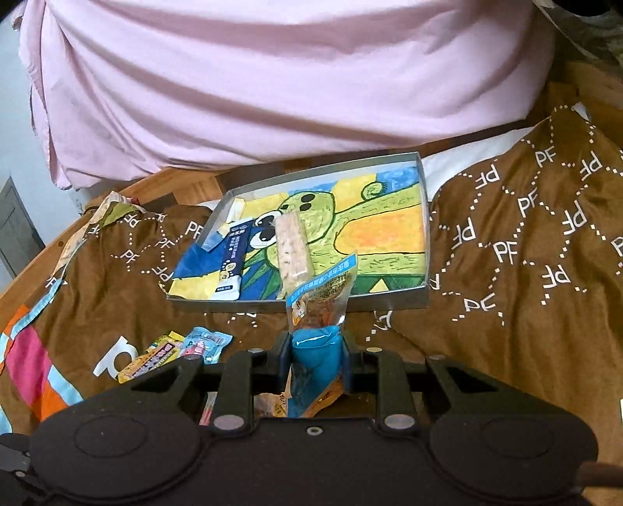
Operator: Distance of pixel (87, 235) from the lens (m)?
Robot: 0.417 meters.
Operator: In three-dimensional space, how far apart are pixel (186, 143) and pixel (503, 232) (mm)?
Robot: 536 millimeters.
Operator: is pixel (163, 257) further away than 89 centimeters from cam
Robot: No.
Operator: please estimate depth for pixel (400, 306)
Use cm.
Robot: 26.5 centimeters.
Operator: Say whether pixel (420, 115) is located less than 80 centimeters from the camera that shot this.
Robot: Yes.
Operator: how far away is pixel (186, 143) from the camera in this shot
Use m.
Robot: 0.480 meters.
